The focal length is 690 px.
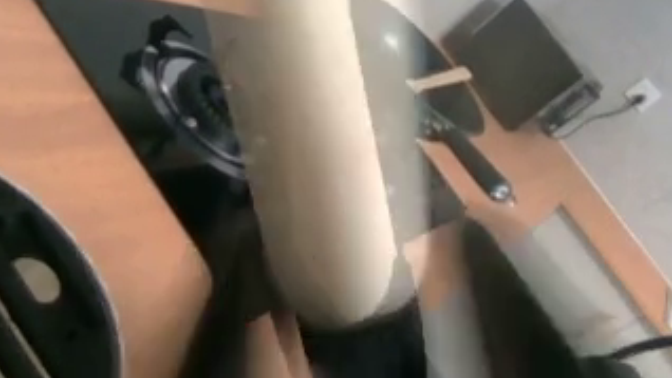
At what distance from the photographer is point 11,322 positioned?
8.54 inches

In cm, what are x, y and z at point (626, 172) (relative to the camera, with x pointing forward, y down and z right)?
(165.3, -3.6, 68.7)

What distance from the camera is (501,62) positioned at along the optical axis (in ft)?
5.049

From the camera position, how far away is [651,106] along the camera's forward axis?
163.7cm

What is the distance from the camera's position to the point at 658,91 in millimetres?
1641

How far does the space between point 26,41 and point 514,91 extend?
1099 millimetres

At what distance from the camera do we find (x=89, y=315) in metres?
0.243

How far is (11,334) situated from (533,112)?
1.417 metres

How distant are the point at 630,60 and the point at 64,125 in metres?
1.404

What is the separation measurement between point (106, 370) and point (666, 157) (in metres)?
1.638

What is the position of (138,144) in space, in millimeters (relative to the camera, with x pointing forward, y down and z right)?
(695, -44, -201)

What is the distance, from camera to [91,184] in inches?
24.13

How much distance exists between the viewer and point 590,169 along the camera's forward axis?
1664mm

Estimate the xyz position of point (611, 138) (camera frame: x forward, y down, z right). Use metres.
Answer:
(1.667, -0.116, 0.654)

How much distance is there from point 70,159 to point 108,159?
0.048 m

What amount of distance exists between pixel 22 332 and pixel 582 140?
161.8 cm

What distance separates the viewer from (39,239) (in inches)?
9.64

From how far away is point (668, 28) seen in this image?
1.647m
